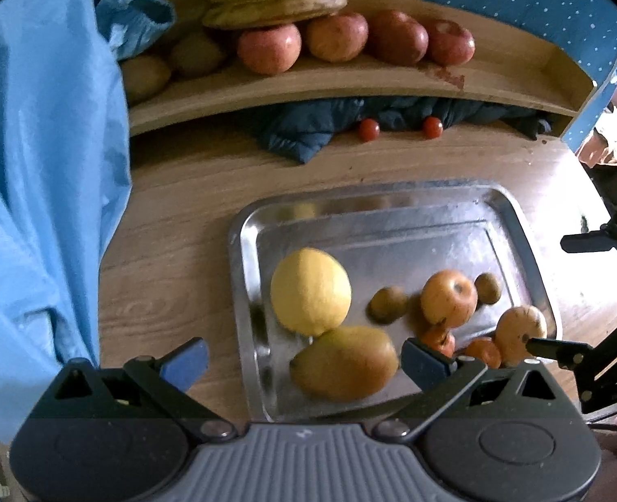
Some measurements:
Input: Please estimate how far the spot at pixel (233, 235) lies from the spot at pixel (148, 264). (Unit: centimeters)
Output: Around 8.7 centimeters, point to point.
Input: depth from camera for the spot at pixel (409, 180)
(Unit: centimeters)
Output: Estimated at 30.1 centimeters.
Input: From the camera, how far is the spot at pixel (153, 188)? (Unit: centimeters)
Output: 28.7 centimeters or so.
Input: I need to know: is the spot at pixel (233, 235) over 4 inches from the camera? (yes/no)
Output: Yes.
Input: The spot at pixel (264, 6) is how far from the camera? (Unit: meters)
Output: It's 0.196 meters away.
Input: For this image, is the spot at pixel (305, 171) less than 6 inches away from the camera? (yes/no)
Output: No.
